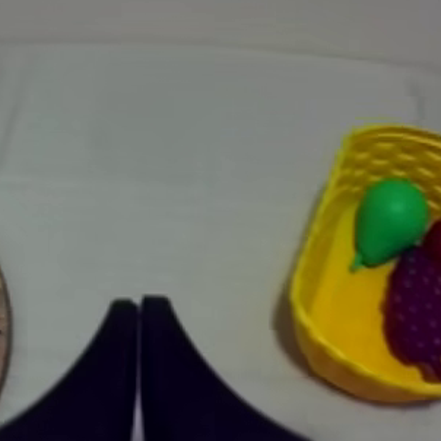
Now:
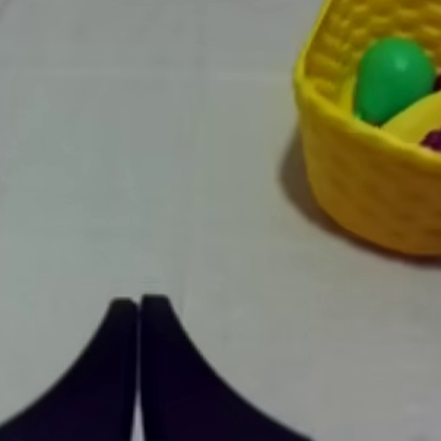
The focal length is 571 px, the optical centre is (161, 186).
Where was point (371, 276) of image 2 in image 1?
[337, 416]
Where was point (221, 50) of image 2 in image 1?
[231, 164]
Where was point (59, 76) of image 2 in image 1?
[80, 192]
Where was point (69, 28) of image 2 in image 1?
[87, 127]
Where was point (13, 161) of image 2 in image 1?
[46, 293]
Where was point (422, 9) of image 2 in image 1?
[420, 155]
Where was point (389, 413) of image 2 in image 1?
out of view
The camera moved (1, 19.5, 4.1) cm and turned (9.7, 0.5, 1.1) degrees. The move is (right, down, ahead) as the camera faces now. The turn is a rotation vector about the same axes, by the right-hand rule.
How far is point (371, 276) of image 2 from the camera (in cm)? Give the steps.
Match in image 1: (337, 416)
Lens distortion: too large to triangulate
Estimated depth ≈ 34.5 cm
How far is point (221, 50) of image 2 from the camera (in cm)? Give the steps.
Match in image 1: (231, 164)
Lens distortion: small
Corrected for the turn = (231, 164) rotated by (-9.7, -0.5, -1.1) degrees = (227, 260)
Parallax in y = 260 − 50 = 210 px
Pixels from centre = 260 − 186 = 74 px
Depth = (focal length × move down − pixels from centre × move ahead) ÷ parallax = (571 × 19.5 − 74 × 4.1) ÷ 210 = (11134.5 − 303.4) ÷ 210 = 10831.1 ÷ 210 = 51.6 cm
